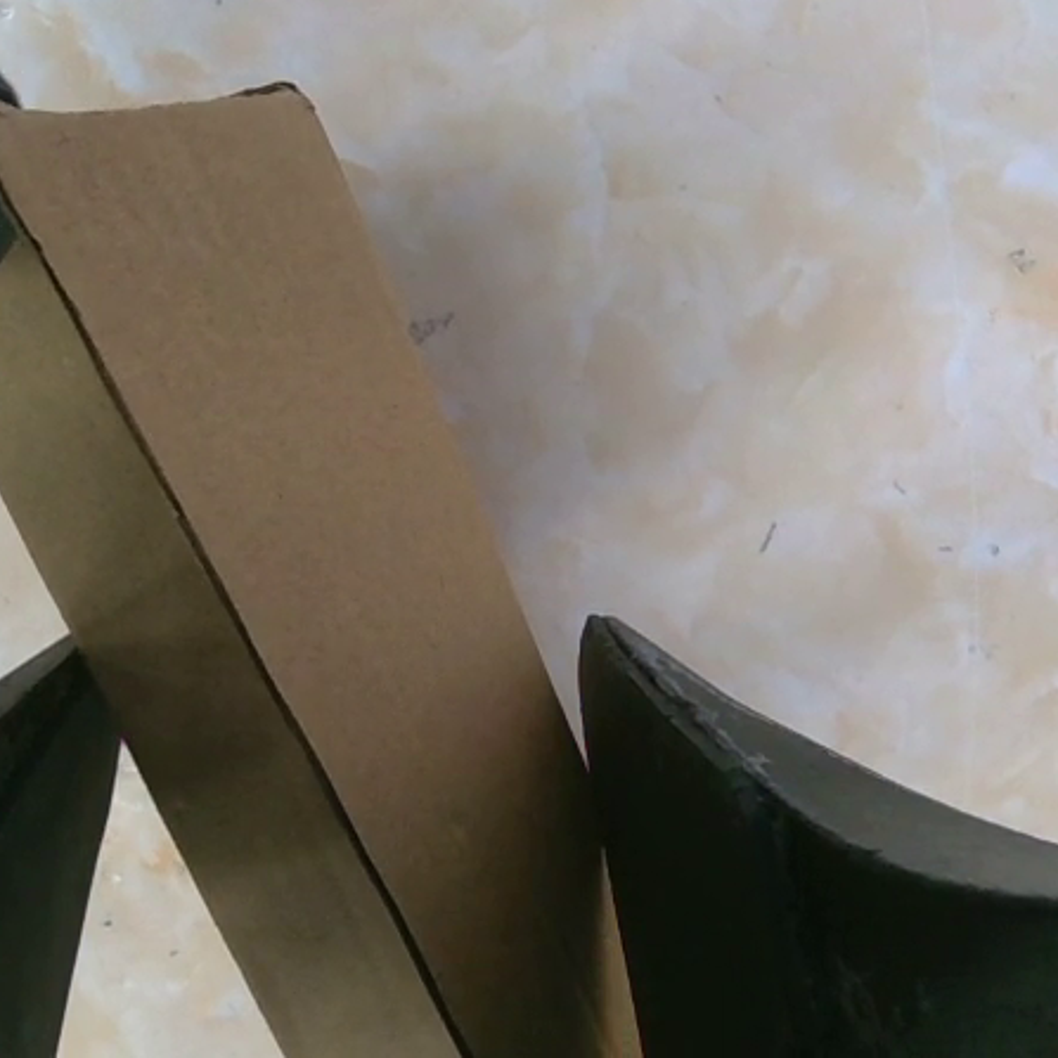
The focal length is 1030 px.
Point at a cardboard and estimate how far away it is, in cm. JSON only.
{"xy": [176, 353], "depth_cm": 9.6}
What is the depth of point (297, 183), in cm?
11.1
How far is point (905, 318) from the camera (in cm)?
22.6
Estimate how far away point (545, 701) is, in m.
0.130
